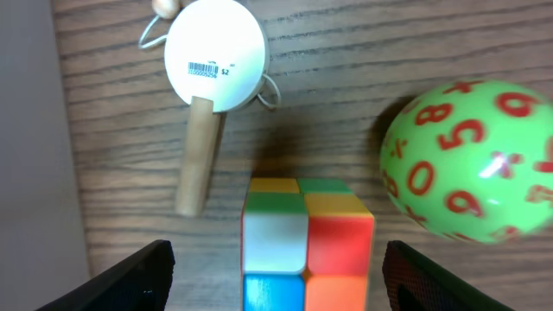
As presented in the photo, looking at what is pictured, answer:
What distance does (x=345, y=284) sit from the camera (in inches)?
4.03

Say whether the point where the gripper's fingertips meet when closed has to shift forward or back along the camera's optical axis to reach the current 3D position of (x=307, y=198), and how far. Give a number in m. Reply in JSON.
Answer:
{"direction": "forward", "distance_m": 0.024}

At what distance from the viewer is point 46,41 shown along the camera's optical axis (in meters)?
0.13

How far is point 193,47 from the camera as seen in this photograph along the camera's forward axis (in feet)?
0.42

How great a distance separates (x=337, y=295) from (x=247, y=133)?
85mm

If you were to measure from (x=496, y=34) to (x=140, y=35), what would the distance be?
0.584 feet

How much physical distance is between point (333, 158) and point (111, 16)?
5.19 inches

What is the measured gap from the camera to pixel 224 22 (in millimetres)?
122

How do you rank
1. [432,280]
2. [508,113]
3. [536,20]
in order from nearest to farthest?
[432,280] < [508,113] < [536,20]

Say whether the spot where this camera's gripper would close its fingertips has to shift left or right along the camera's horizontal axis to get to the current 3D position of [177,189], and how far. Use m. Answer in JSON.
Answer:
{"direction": "left", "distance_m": 0.048}

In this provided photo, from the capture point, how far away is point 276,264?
100mm

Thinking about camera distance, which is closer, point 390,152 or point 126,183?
point 390,152

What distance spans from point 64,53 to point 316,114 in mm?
130

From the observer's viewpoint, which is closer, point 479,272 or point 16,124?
point 16,124

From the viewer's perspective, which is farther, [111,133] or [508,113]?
[111,133]

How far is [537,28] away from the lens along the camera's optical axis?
0.14 meters

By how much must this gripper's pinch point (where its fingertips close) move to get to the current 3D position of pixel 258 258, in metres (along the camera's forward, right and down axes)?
(0.005, -0.005, 0.002)

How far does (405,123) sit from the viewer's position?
110 millimetres

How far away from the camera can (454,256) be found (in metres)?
0.16

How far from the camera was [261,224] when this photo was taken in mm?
98

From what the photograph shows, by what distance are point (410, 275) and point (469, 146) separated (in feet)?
0.15

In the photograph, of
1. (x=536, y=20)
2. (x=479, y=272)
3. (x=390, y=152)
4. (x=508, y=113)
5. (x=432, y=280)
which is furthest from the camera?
(x=479, y=272)

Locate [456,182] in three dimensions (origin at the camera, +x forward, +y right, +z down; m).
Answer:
(0.091, 0.060, 0.009)

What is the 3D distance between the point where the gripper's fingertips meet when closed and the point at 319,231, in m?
0.02

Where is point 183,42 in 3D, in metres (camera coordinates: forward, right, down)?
(0.128, -0.041, -0.051)

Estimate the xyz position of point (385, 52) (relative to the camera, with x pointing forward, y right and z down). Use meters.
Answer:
(0.141, 0.056, -0.051)

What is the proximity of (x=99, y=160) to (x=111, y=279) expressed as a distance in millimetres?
103
